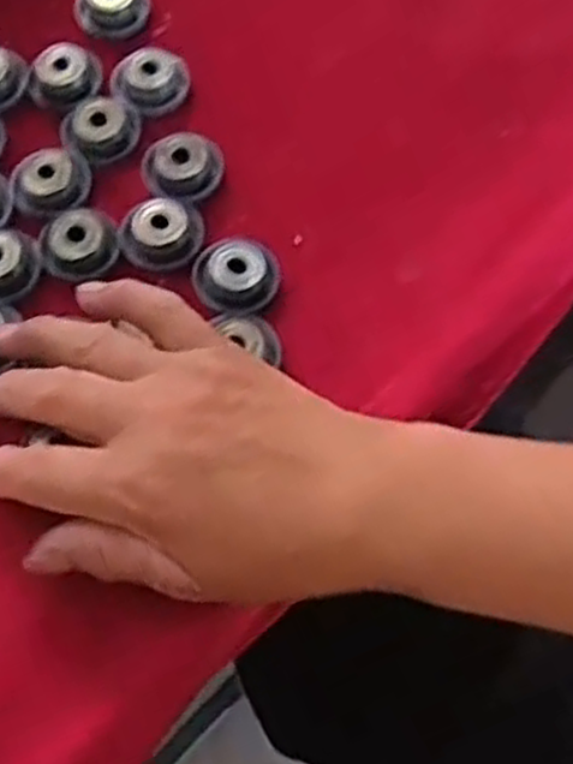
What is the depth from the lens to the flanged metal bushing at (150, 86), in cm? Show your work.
Opposite edges: (110, 83), (191, 83)
Physical size across the line of sight ≈ 3.6 cm
Size in the image = 191 − 110 = 81 px
Focal length ≈ 940 px
Distance from the camera = focal length × physical size ÷ size in the image = 940 × 3.6 ÷ 81 = 41.8 cm
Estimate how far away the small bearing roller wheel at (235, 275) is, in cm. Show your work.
Opposite edges: (191, 277), (280, 277)
Physical size across the line of sight ≈ 3.6 cm
Size in the image = 280 − 191 = 89 px
Distance from the camera = focal length × physical size ÷ size in the image = 940 × 3.6 ÷ 89 = 38.0 cm
